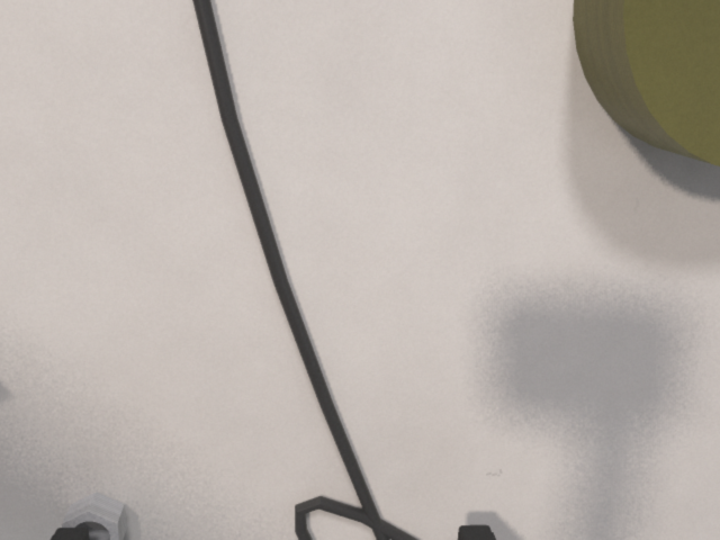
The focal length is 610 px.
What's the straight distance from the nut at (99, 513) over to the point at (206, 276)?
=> ~63mm
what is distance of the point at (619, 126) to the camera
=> It's roughly 127mm from the lens.
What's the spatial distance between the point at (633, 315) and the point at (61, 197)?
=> Somewhere around 126mm.
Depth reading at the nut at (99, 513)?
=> Its depth is about 140mm.
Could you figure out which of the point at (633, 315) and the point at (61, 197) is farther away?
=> The point at (633, 315).
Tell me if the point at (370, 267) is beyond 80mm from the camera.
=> yep
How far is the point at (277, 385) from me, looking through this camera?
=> About 140mm.
